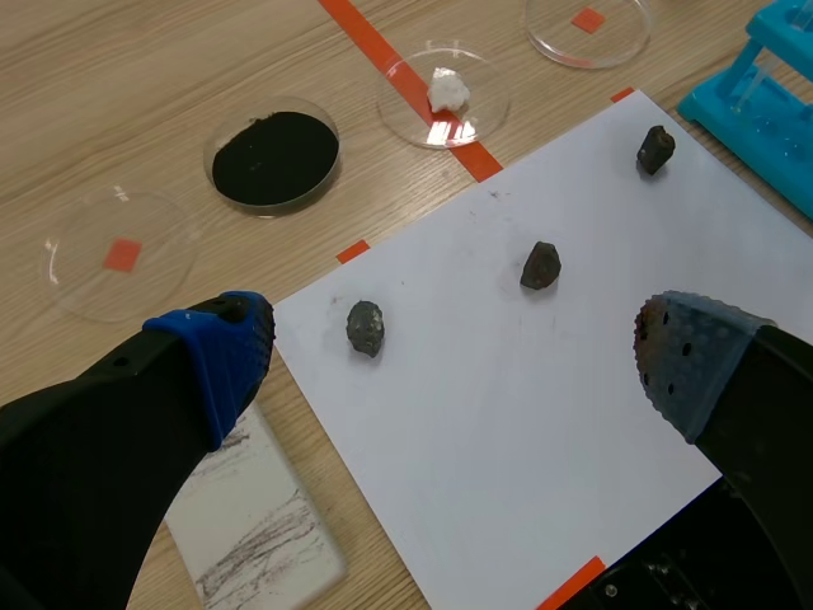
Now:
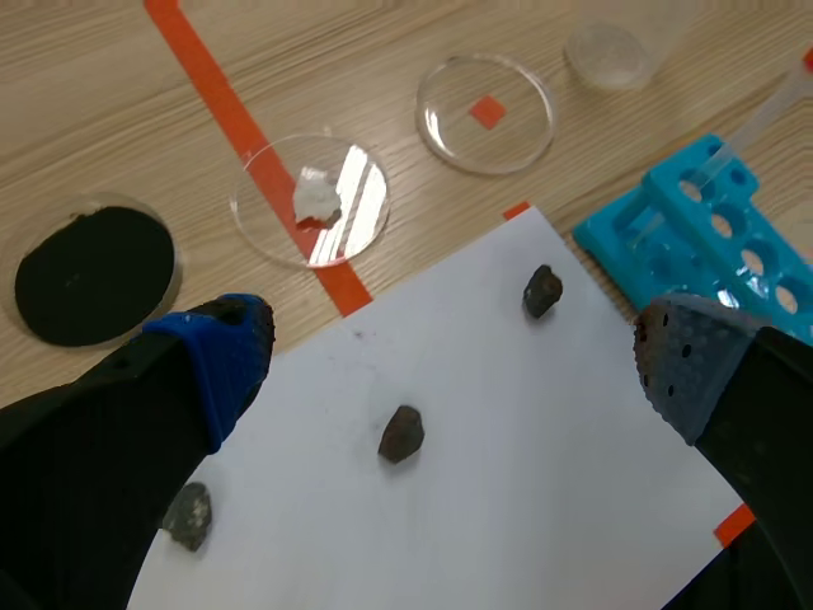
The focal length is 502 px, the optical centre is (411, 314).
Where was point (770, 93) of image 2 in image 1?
out of view
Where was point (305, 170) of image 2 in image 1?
[438, 70]
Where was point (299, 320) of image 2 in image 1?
[441, 187]
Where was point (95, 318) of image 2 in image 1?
[277, 190]
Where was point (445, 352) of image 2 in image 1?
[570, 206]
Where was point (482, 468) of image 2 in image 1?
[614, 295]
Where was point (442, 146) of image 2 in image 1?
[550, 49]
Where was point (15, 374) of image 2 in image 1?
[218, 234]
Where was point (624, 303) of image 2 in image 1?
[733, 161]
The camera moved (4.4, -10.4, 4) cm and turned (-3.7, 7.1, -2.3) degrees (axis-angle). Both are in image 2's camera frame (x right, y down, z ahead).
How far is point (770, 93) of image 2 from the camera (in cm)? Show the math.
Match in image 1: out of view, so can't triangulate
Estimated depth ≈ 35.5 cm
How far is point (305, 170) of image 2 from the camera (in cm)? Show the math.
Match in image 1: (438, 70)
Lens distortion: small
With the camera's turn undone = (438, 70) rotated by (3.7, -7.1, 2.3) degrees = (386, 29)
Shift in y = 29 − 170 = -141 px
Pixels from centre = 29 − 314 = -285 px
Depth = (focal length × move down − pixels from centre × move ahead) / shift = (502 × (-10.4) − (-285) × 4) / (-141) = (-5220.8 − (-1140)) / (-141) = -4080.8 / (-141) = 28.9 cm
